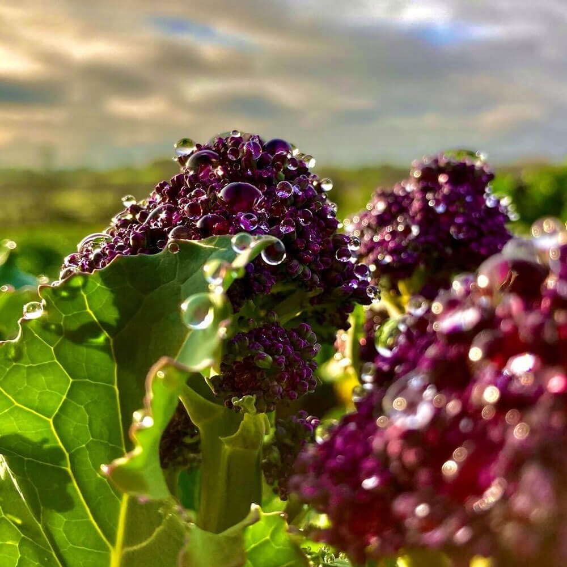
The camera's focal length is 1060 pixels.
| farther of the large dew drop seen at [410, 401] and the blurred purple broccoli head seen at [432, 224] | the blurred purple broccoli head |
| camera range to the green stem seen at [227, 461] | 18.2cm |
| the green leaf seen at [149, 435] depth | 15.0cm |
